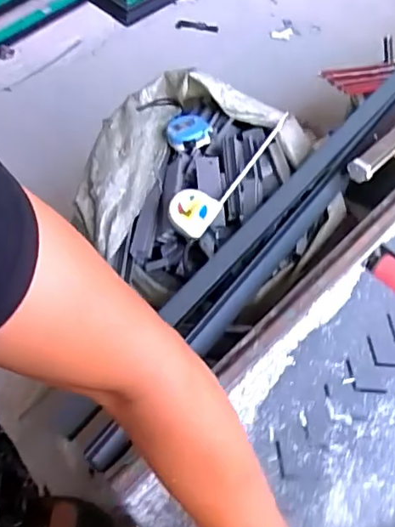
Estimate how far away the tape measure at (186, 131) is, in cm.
91.1
